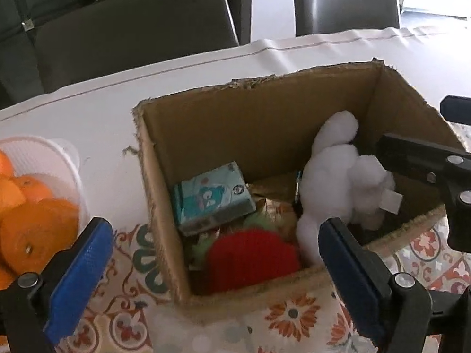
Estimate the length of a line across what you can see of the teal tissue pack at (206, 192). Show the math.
Actual span: about 5.4 cm
Endpoints: (199, 174), (220, 226)
Apparent span = sqrt((220 - 199)^2 + (226 - 174)^2) = 56 px
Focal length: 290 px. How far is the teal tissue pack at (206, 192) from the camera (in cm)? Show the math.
Distance = focal length * actual span / apparent span = 290 * 5.4 / 56 = 28.0 cm
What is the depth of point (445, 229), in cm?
27.2
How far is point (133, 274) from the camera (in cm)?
27.1
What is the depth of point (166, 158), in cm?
25.5
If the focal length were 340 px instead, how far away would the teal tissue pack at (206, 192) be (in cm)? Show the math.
Distance = focal length * actual span / apparent span = 340 * 5.4 / 56 = 32.8 cm
